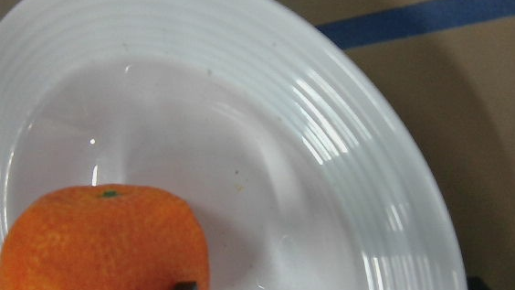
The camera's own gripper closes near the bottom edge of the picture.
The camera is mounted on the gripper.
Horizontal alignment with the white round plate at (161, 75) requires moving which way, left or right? Left
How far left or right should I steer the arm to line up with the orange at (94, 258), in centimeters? 7.3 centimeters left
